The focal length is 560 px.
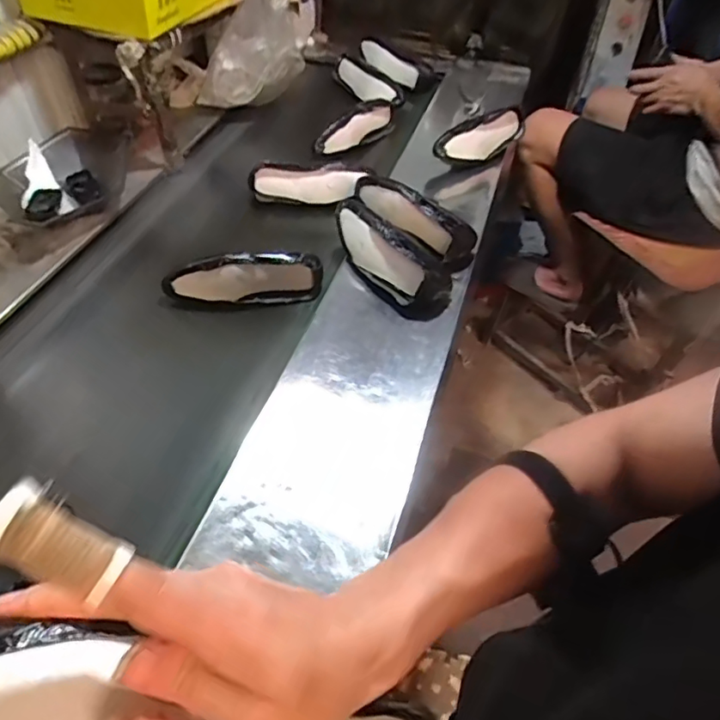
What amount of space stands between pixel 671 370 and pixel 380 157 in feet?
3.470

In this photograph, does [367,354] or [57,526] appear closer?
[57,526]

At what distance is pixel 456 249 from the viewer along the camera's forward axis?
102.8 cm

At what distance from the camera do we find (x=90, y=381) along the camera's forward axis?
1003mm

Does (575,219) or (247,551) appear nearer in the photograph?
(247,551)

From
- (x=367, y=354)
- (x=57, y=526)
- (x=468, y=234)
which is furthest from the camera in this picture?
(x=468, y=234)

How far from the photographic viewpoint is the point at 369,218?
39.67 inches

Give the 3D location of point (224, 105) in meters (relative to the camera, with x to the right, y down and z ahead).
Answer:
(-0.328, -0.617, 1.349)

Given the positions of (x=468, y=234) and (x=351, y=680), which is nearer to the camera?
(x=351, y=680)

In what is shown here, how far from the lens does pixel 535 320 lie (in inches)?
71.02

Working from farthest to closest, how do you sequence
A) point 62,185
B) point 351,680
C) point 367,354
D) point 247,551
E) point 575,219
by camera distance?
point 575,219 → point 62,185 → point 367,354 → point 247,551 → point 351,680

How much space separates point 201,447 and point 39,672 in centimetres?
80.8

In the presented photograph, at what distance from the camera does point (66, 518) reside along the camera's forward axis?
0.714ft

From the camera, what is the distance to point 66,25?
1035mm

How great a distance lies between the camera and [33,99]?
1.110 m

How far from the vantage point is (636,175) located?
123.0 cm

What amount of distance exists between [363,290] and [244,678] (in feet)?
2.790

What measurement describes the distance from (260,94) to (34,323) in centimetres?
77.7

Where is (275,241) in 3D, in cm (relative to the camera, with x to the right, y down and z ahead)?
(-18.8, -26.4, 123.6)

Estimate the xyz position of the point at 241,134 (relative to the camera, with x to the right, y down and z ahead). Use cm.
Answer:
(-29.4, -56.2, 138.8)

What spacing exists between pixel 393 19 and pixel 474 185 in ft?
2.621

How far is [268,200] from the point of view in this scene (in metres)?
1.222

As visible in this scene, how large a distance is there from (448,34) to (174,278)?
1.249 m
